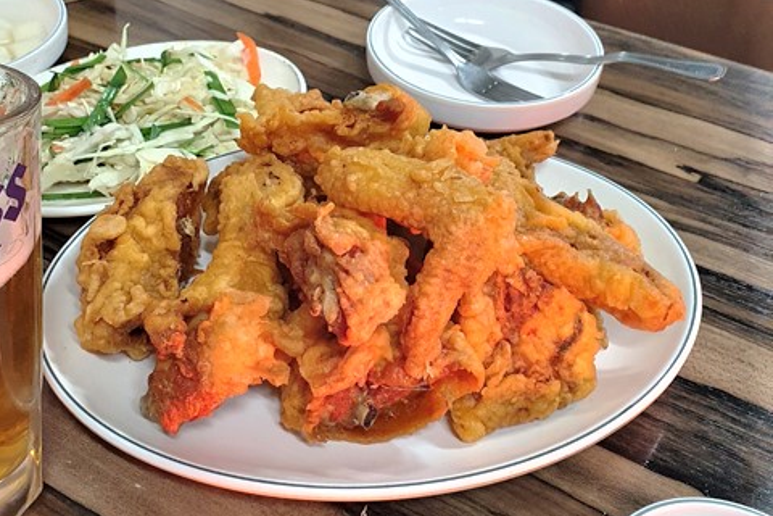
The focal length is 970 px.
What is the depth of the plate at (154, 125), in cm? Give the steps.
Edges: (41, 194), (304, 76)
Actual size ~ 16.0 cm
Size in pixels = sqrt((304 - 41)**2 + (194 - 76)**2) = 288 px
Depth = focal length * actual size / size in pixels = 970 * 16.0 / 288 = 53.9 cm
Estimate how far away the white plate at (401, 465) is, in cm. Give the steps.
Edges: (49, 387), (702, 287)
Actual size ~ 30.0 cm
Size in pixels = sqrt((702 - 49)**2 + (387 - 287)**2) = 661 px
Depth = focal length * actual size / size in pixels = 970 * 30.0 / 661 = 44.0 cm
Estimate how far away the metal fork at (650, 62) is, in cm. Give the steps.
Edges: (468, 59), (725, 69)
Actual size ~ 15.9 cm
Size in pixels = sqrt((725 - 468)**2 + (69 - 59)**2) = 257 px
Depth = focal length * actual size / size in pixels = 970 * 15.9 / 257 = 60.0 cm
